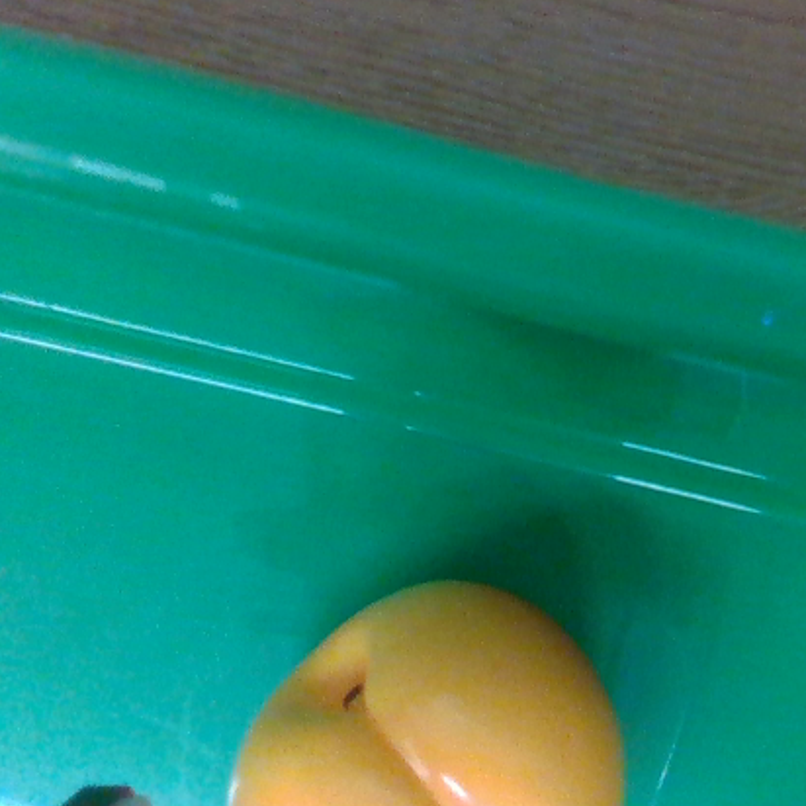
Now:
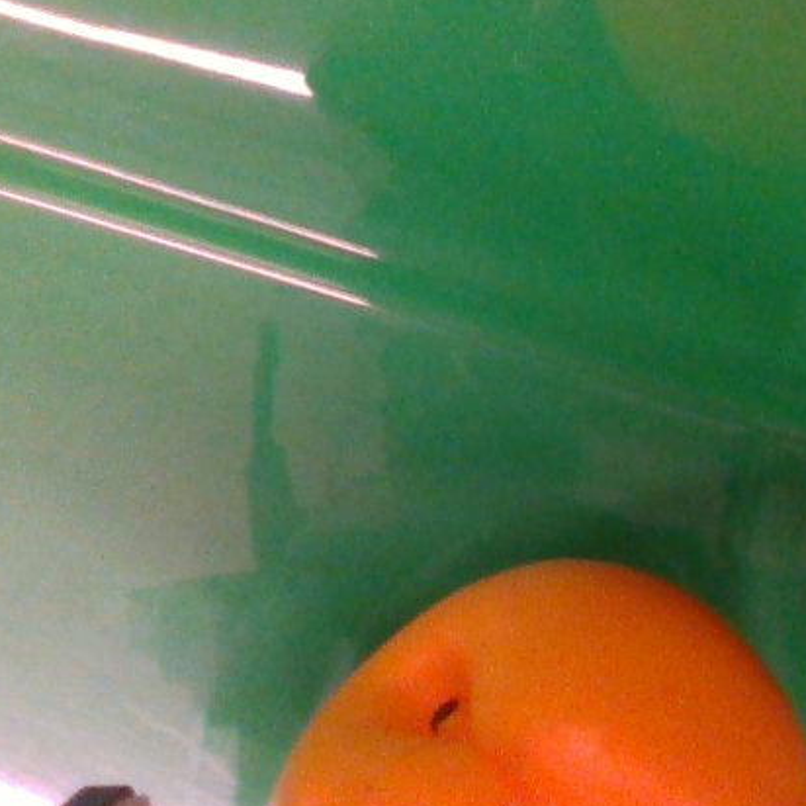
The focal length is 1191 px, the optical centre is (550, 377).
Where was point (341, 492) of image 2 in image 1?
[288, 535]
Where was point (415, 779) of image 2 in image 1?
[327, 744]
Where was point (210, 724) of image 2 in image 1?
[198, 710]
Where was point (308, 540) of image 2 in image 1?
[265, 572]
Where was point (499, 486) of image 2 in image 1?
[407, 527]
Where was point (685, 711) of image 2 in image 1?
[512, 692]
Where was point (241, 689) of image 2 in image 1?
[220, 683]
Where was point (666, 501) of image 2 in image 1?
[531, 535]
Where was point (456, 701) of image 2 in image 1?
[360, 689]
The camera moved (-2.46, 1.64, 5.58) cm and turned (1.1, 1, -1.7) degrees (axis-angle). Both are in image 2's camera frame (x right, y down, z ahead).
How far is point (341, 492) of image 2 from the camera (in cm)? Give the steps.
In image 1: (288, 535)
Lens distortion: small
With the camera's turn undone = (288, 535) rotated by (-1.1, -1, 1.7) degrees = (260, 551)
Parallax in x = 260 - 341 = -81 px
Pixels from centre = 260 - 550 = -290 px
Depth = (focal length × move right - pixels from centre × move ahead) / parallax = (1191 × (-2.46) - (-290) × 5.58) / (-81) = (-2929.86 - (-1618.2)) / (-81) = -1311.66 / (-81) = 16.2 cm
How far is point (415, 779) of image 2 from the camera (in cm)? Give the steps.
In image 1: (327, 744)
Lens distortion: small
With the camera's turn undone = (327, 744) rotated by (-1.1, -1, 1.7) degrees = (293, 763)
Parallax in x = 293 - 415 = -122 px
Pixels from centre = 293 - 550 = -257 px
Depth = (focal length × move right - pixels from centre × move ahead) / parallax = (1191 × (-2.46) - (-257) × 5.58) / (-122) = (-2929.86 - (-1434.06)) / (-122) = -1495.8 / (-122) = 12.3 cm
